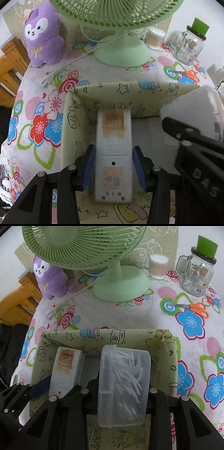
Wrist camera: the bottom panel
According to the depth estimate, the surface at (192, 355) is seven inches from the camera.
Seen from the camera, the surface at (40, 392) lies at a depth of four inches.
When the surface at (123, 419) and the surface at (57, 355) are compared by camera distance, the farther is the surface at (57, 355).
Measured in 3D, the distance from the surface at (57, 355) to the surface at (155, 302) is ten inches.
